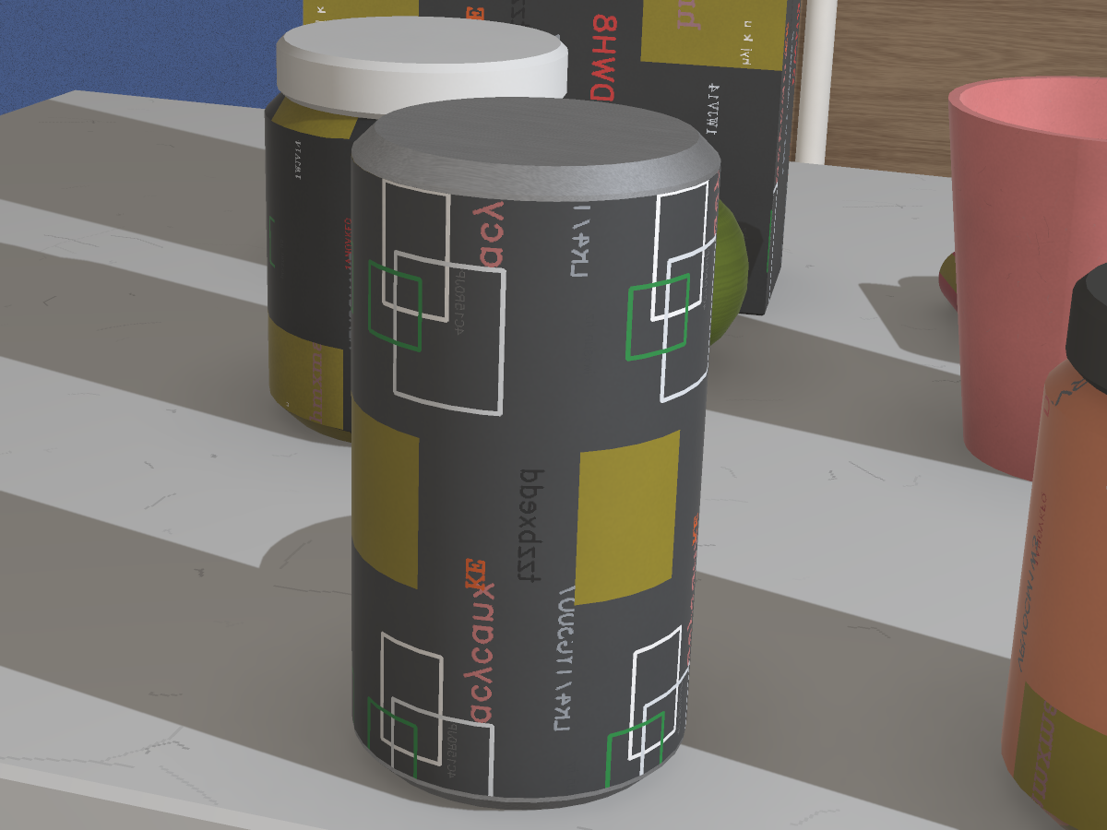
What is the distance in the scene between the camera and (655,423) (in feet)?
1.164

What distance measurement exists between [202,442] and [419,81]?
0.116 m

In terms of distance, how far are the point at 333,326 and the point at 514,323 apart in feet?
0.666

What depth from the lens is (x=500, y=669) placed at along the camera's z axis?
362 mm

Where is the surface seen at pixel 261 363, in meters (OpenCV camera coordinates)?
(-0.088, -0.015, 0.612)

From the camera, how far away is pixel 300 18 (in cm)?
404.4

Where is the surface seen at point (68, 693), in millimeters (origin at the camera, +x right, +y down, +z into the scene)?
(-99, 57, 413)

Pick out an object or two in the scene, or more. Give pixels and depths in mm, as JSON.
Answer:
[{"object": "can", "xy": [527, 442], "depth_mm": 347}]

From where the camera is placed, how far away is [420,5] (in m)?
0.662

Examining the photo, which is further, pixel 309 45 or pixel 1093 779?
pixel 309 45

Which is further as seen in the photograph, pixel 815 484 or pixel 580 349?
pixel 815 484

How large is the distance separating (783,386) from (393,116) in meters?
0.263

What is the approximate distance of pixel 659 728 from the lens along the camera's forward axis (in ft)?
1.248

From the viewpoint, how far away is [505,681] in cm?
36.2

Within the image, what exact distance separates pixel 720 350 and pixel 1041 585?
0.279m

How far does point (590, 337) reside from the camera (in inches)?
13.46

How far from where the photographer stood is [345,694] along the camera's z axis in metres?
0.416

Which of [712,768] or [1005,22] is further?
[1005,22]
